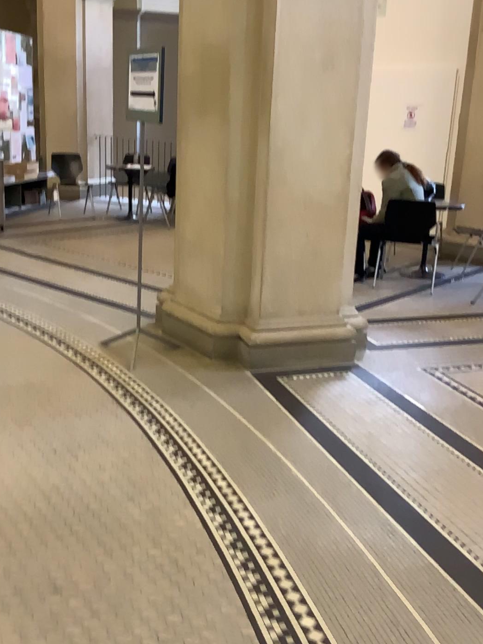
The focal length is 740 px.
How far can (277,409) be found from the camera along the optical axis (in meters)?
3.91

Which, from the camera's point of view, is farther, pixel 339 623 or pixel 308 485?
pixel 308 485

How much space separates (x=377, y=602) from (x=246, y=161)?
273 centimetres

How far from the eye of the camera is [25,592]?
2357 millimetres

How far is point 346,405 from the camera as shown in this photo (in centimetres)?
398

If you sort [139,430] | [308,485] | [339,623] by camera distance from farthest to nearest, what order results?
[139,430]
[308,485]
[339,623]

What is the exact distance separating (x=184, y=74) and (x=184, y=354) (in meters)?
1.74

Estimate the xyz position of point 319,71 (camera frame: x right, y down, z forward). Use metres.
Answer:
(0.44, -1.41, 4.10)

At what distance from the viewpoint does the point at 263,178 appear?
4318mm

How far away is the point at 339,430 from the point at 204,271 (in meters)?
1.51

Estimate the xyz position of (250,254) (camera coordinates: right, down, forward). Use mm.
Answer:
(52, -412, 4477)

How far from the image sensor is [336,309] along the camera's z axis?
455 centimetres

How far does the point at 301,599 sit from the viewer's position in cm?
238

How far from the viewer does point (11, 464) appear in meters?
3.16

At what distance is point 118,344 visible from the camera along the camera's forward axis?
15.6ft

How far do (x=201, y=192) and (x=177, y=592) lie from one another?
2.79 metres

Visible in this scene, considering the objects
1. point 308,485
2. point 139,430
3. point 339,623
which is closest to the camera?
point 339,623

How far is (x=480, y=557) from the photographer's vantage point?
2.64 m

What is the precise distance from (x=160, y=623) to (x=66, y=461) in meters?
1.13

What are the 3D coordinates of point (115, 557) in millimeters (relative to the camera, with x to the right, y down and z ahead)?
(-432, 808, 2552)

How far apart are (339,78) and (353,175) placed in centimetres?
63
